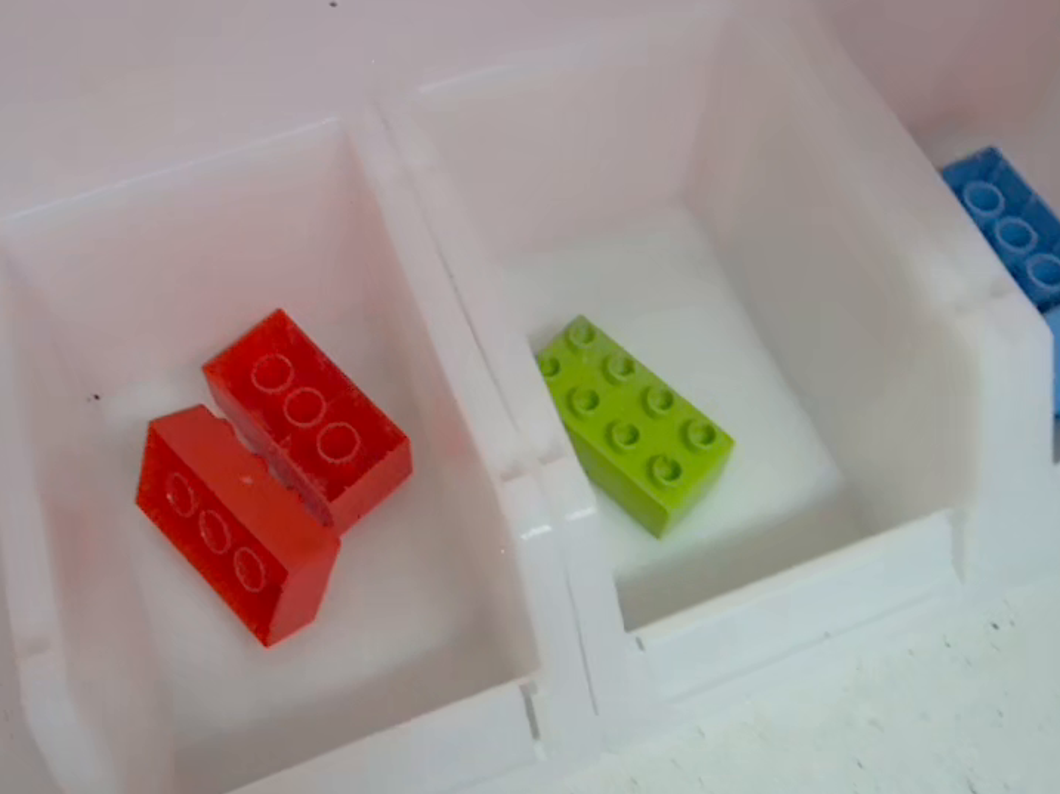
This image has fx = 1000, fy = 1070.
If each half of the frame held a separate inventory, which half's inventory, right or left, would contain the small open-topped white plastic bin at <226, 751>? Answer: Left.
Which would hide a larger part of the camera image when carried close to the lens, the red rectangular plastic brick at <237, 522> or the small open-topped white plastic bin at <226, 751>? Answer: The small open-topped white plastic bin.
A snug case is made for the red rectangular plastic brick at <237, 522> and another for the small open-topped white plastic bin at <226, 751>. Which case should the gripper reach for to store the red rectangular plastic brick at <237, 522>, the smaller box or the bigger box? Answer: The smaller box.
